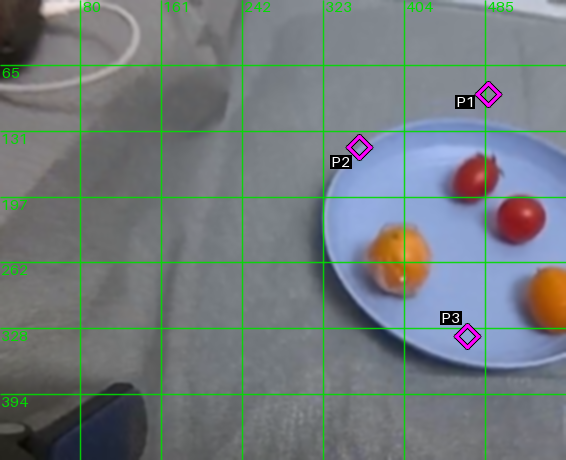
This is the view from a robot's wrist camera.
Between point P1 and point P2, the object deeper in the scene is point P1.
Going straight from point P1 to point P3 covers 0.233 m.
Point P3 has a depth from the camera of 0.349 m.
